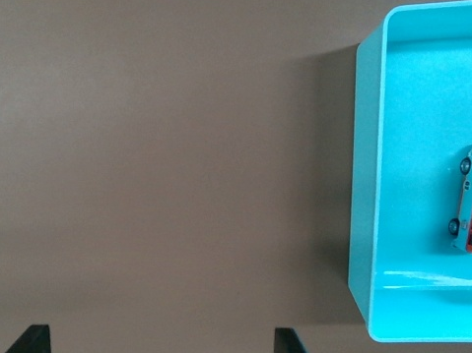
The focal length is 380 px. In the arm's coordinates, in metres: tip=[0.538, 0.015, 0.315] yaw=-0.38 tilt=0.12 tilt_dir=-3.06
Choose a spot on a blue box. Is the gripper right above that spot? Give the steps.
Blue box: pixel (430, 67)
Going straight down, the gripper lands at: (206, 201)
Error right in the image ≈ 0.253 m
Error up in the image ≈ 0.155 m
Image right, in the arm's axes = (cos(yaw), sin(yaw)) = (cos(-0.38), sin(-0.38)) = (0.929, -0.371)
Image up, in the arm's axes = (-sin(yaw), cos(yaw)) = (0.371, 0.929)
Move = error right × image right + error up × image up = 0.253 × (0.929, -0.371) + 0.155 × (0.371, 0.929) = (0.293, 0.050) m
New position = tip + move = (0.538, 0.015) + (0.293, 0.050) = (0.831, 0.065) m
Distance to move = √(0.293² + 0.050²) = 0.297 m
Lined up (within 0.02 m)? 0.297 ≥ 0.02, so no
